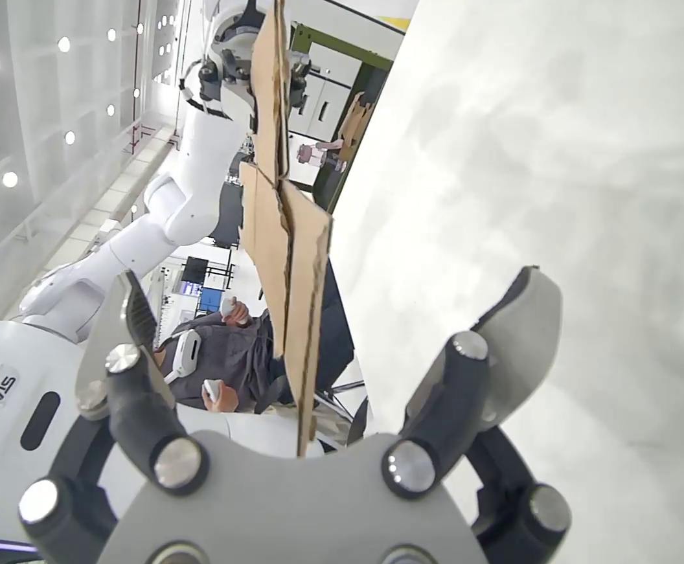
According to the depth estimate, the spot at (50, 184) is 4.41 meters from the camera.
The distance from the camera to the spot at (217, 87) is 0.21 meters.
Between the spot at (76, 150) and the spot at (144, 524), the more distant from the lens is the spot at (76, 150).
